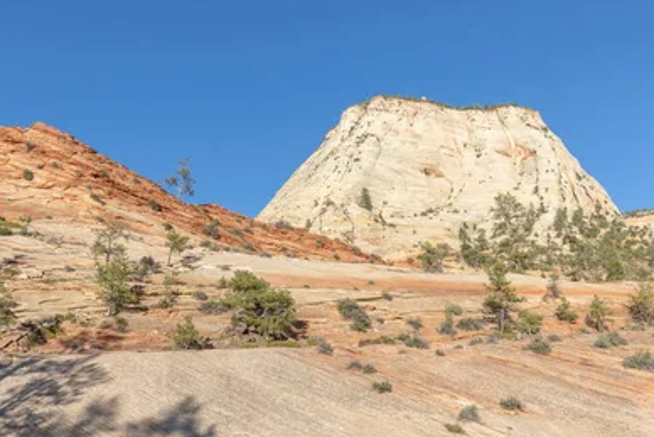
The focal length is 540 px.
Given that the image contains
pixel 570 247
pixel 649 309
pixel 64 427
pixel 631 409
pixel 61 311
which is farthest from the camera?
pixel 570 247

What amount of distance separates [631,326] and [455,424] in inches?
995

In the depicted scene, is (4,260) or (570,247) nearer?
(4,260)

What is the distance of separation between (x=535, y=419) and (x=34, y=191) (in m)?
47.1

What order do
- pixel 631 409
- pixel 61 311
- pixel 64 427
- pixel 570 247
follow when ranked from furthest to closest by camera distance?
pixel 570 247 → pixel 61 311 → pixel 631 409 → pixel 64 427

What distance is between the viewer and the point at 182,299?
35.0 meters

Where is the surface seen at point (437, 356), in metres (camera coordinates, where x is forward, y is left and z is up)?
(23.00, -4.67, -5.94)

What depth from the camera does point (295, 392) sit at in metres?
18.3

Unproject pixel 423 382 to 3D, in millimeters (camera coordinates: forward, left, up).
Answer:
(19863, -3551, -6082)

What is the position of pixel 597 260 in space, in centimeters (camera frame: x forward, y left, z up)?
(6916, -3351, -544)

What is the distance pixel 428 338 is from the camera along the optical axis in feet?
107

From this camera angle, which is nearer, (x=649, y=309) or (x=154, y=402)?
(x=154, y=402)

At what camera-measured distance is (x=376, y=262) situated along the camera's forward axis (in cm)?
6939

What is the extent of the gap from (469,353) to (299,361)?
7667 mm

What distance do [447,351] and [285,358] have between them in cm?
748

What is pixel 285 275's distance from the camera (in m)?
42.3

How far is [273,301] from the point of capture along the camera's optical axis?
31306mm

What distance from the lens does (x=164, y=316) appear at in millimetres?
32287

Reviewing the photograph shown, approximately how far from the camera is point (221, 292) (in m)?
37.1

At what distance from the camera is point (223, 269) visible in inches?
1630

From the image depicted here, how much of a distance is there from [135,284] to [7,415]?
19.9 metres

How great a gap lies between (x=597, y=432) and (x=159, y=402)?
13.7 metres

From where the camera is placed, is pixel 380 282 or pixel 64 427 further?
pixel 380 282
